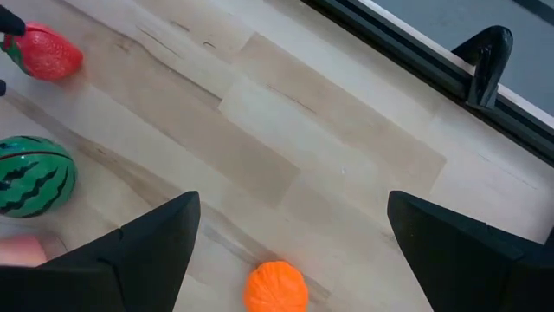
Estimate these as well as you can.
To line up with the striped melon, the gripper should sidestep left.
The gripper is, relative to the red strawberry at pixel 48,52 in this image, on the right.
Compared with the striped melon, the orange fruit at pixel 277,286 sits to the right in the photo.
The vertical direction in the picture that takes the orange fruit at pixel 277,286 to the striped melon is up.
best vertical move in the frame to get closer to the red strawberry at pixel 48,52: up
